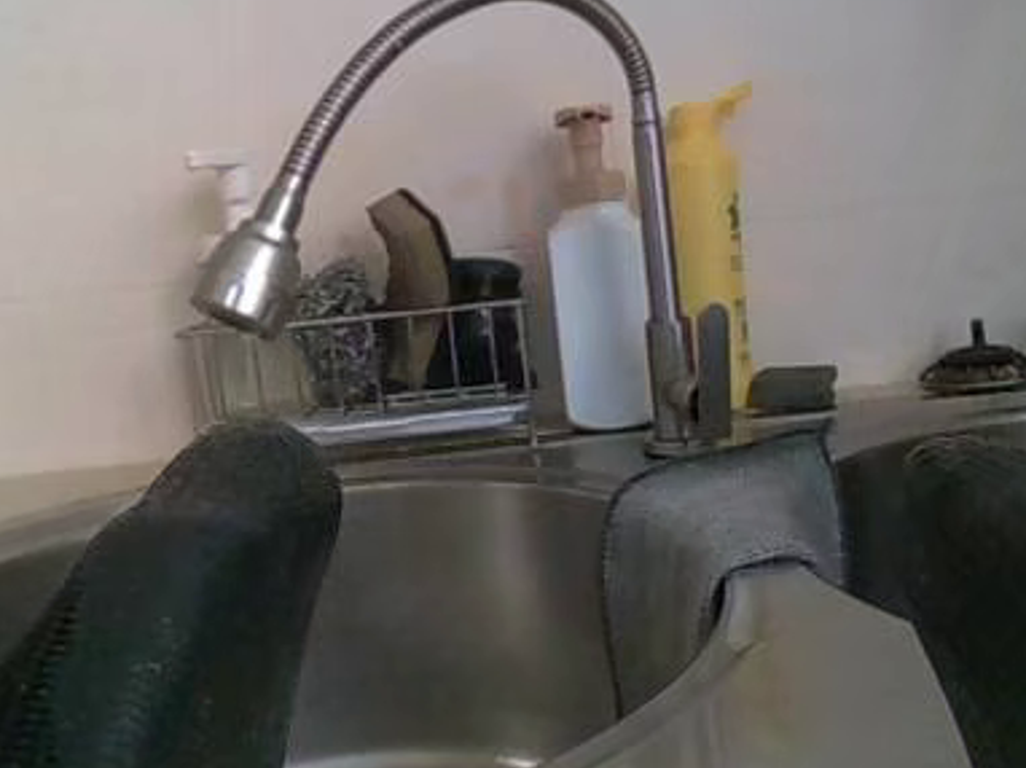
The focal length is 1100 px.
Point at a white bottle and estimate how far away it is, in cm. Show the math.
Pixel: (594, 240)
Endpoints: (580, 109), (614, 427)
Size in pixels = √((614 − 580)² + (427 − 109)²) = 320 px
Real size ≈ 19.3 cm
Distance from the camera = focal length × real size / size in pixels = 1100 × 19.3 / 320 = 66.3 cm
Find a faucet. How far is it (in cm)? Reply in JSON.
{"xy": [248, 280], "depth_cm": 45.7}
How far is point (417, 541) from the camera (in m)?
0.617
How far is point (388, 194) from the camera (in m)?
0.649
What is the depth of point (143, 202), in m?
0.701
